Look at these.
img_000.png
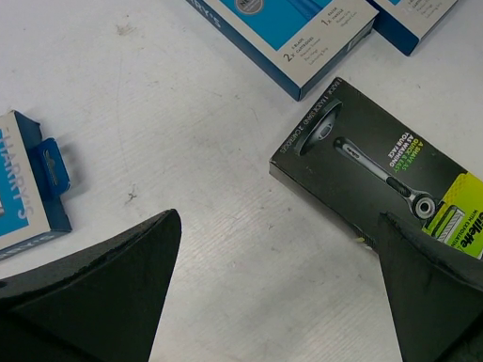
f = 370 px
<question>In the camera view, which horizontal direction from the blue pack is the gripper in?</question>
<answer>right</answer>
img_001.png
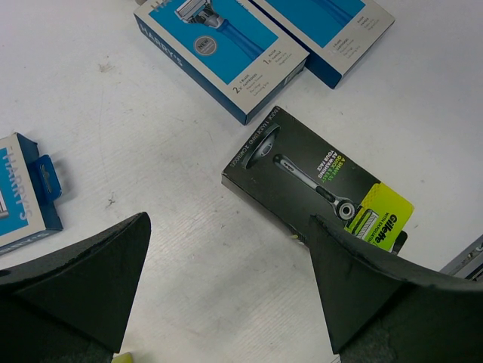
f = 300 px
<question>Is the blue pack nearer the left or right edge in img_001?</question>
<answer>left</answer>
